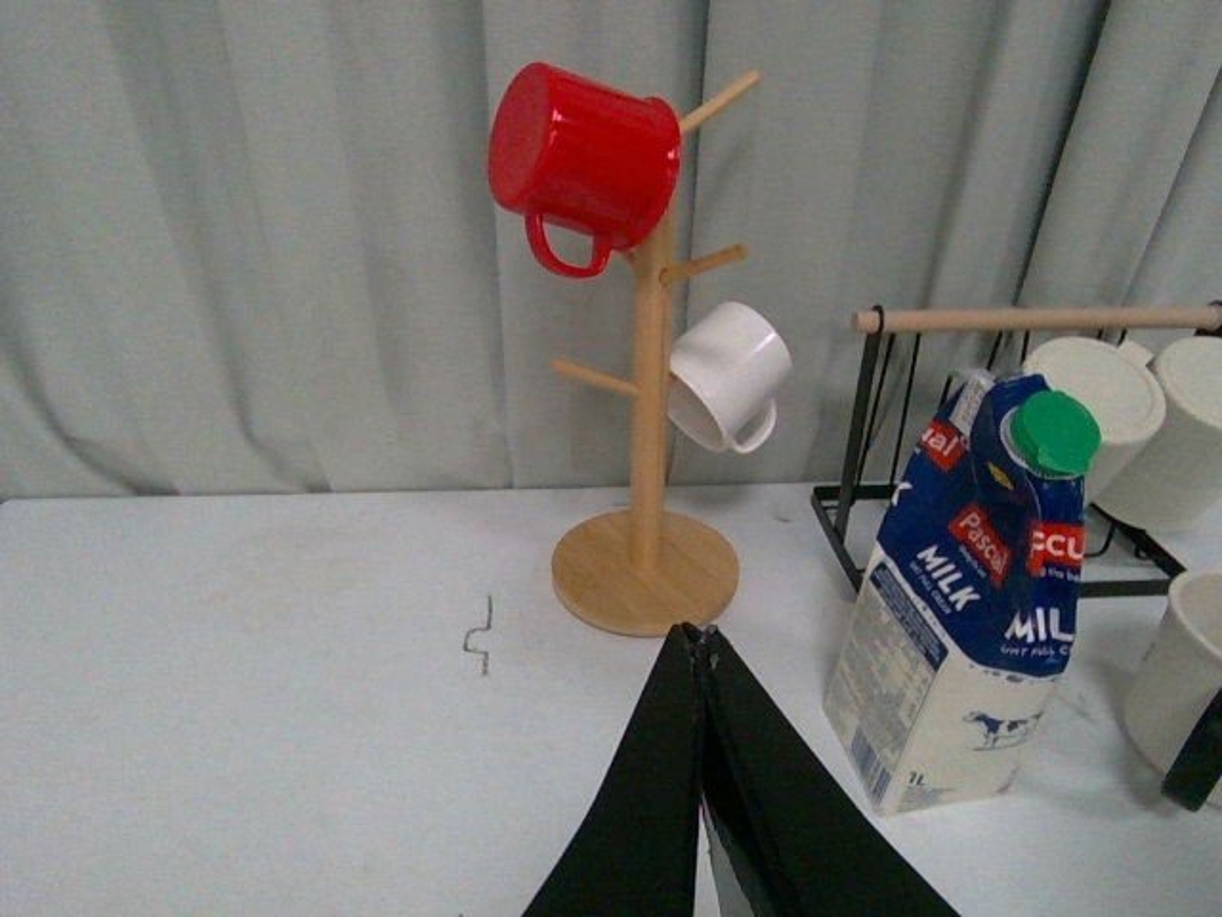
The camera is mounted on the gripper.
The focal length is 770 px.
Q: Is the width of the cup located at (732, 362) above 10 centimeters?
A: No.
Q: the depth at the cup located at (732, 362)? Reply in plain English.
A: 44.4 centimeters from the camera.
